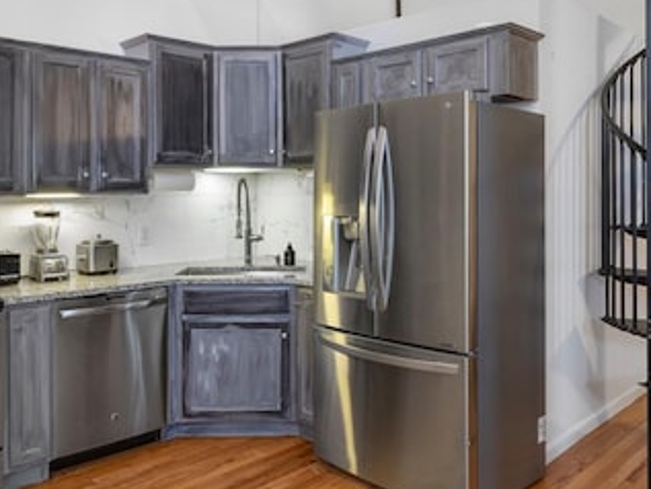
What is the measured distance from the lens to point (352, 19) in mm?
5546

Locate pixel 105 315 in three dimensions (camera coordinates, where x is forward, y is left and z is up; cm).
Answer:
(342, 117, -37)

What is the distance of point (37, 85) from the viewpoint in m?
3.38

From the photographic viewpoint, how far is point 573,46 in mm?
3718

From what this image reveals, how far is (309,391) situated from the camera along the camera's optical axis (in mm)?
3821

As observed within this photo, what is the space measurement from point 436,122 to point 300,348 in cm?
164

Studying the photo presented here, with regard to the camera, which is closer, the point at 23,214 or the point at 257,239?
the point at 23,214

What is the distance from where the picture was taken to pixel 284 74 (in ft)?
13.9

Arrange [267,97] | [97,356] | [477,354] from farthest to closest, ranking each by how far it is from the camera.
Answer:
[267,97] → [97,356] → [477,354]

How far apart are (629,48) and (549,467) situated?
2.76m

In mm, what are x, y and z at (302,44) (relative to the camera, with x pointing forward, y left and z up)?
(4103, 151, 1323)

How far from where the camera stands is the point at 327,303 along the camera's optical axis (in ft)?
11.1

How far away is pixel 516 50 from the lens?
3309mm

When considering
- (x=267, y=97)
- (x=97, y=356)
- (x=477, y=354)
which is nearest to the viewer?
(x=477, y=354)

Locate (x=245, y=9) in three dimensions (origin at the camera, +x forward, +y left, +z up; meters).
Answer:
(4.75, 0.62, 1.81)

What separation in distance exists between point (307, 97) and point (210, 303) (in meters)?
1.45

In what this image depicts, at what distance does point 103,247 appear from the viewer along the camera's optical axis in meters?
3.85

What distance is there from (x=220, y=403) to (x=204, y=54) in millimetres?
2216

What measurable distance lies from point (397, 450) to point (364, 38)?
2783mm

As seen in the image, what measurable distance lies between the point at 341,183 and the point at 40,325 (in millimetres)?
1664

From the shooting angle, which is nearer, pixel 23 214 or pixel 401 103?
pixel 401 103

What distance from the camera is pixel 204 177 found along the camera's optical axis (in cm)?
461

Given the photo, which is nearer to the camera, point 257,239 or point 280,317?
point 280,317
